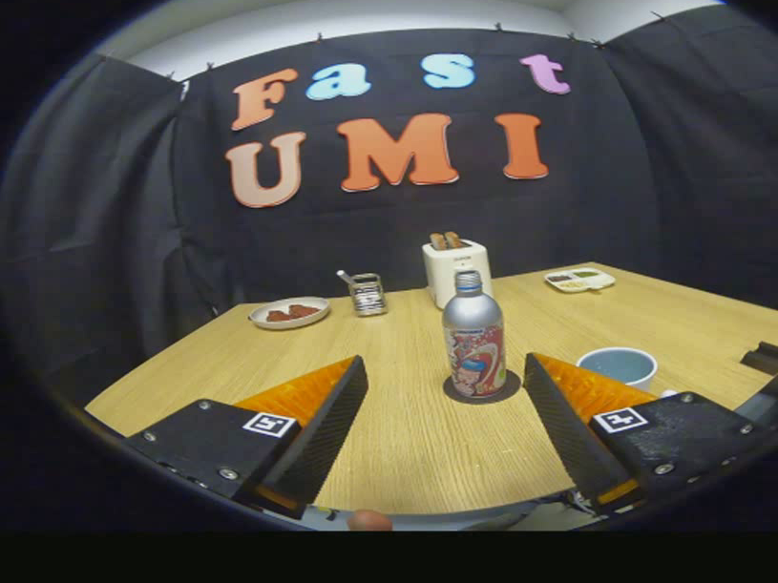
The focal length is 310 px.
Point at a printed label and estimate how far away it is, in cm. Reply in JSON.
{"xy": [473, 338], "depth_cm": 30.7}
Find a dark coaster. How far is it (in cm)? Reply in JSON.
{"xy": [511, 387], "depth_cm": 33.6}
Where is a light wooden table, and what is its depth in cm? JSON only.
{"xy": [408, 458], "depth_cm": 23.4}
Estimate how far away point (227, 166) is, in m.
0.852
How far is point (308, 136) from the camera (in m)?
0.855
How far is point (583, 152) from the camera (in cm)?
91.4
